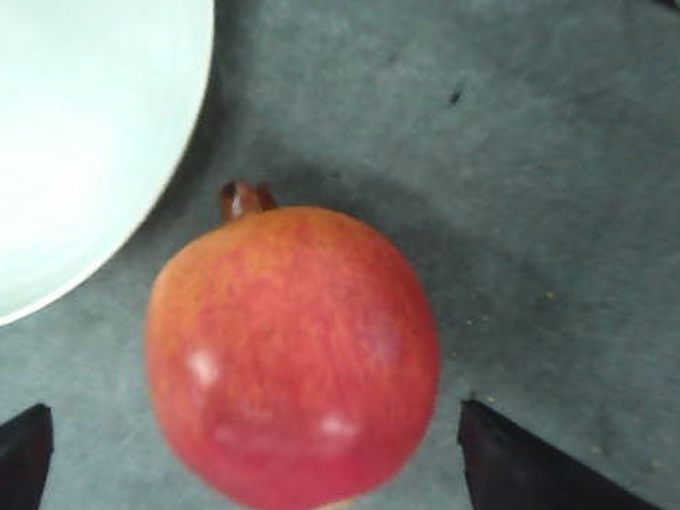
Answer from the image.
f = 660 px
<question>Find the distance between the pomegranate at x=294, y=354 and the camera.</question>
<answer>It's roughly 14.5 cm from the lens.</answer>
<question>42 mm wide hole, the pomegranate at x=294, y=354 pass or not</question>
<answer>nope</answer>
